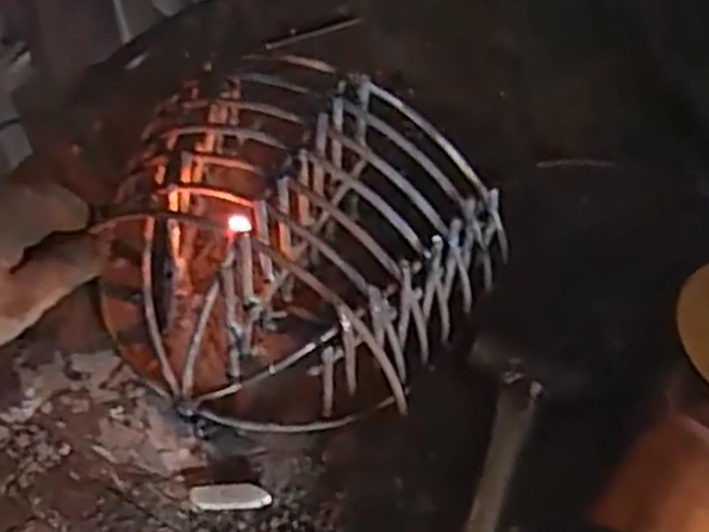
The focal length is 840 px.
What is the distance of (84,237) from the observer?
1.574 ft

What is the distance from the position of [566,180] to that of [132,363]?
0.323 metres

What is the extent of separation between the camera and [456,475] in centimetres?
45.5

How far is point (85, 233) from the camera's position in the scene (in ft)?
1.574

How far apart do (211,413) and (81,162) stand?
0.652 ft

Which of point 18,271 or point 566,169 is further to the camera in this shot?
point 566,169

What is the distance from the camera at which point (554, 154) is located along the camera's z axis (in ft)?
1.975

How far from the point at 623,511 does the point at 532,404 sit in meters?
0.089

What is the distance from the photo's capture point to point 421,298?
0.469m

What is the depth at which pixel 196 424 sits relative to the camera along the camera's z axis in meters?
0.467

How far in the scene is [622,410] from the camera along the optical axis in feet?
1.505

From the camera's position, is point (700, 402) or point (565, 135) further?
point (565, 135)

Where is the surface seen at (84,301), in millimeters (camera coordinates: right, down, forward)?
(-157, 20, 493)

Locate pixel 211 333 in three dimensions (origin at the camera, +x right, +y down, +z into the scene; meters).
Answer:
(-0.083, 0.039, 0.493)

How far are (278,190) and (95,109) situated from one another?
0.305m

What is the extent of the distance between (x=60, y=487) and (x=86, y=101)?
35.1cm

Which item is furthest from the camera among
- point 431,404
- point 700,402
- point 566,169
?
point 566,169

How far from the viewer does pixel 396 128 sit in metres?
0.479

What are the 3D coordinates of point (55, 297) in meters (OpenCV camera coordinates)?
(-0.165, 0.017, 0.470)

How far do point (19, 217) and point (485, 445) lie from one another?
0.280m

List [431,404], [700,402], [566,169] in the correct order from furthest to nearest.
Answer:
[566,169], [431,404], [700,402]

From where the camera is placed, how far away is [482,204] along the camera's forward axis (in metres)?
0.482

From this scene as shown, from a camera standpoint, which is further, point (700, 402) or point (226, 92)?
point (226, 92)
